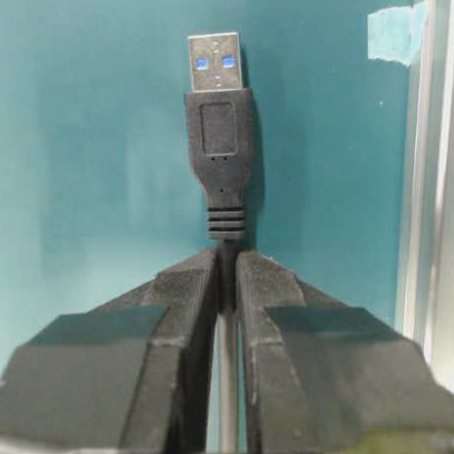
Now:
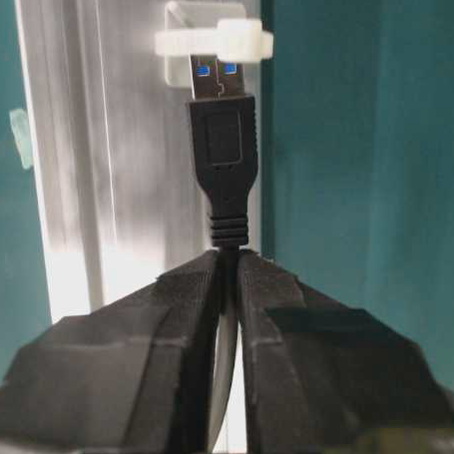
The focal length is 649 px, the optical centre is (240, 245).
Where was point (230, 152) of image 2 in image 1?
moved
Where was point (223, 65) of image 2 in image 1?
moved
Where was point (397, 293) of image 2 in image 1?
out of view
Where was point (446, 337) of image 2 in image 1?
out of view
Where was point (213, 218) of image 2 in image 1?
moved
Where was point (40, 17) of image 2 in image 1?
[436, 322]
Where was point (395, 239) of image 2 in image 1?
out of view
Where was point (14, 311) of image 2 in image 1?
out of view
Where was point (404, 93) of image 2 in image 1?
out of view
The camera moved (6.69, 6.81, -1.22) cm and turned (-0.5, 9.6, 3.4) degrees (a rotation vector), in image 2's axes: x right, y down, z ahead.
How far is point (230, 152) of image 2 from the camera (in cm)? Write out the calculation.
In image 1: it moved, so can't triangulate
Depth ≈ 15.3 cm
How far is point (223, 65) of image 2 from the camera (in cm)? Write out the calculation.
In image 1: it moved, so can't triangulate
Depth ≈ 15.2 cm
